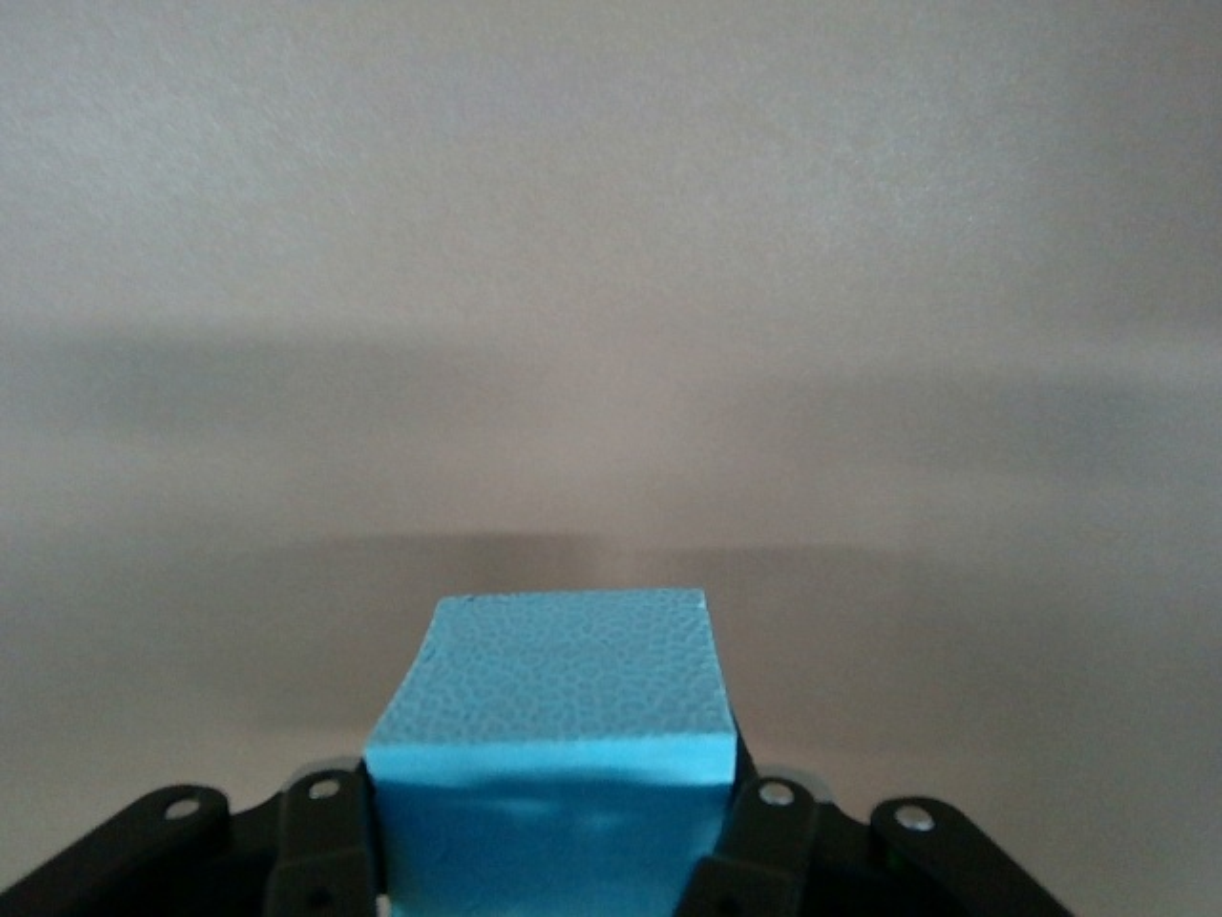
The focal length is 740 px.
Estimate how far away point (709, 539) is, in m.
0.238
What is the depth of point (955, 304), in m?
0.219
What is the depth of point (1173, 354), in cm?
22.3
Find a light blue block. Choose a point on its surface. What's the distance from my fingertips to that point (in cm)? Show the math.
Where the fingertips would meet: pixel (570, 746), depth ≈ 16.4 cm
Light blue block: pixel (548, 753), depth ≈ 11.1 cm
Ahead = object depth - fingertip depth = 11.1 - 16.4 = -5.3 cm
Right of the fingertips ≈ 0.0 cm
Down from the fingertips ≈ -1.9 cm
Distance = √(ahead² + right² + down²) = √((-5.3)² + 0.0² + (-1.9)²) = 5.6 cm
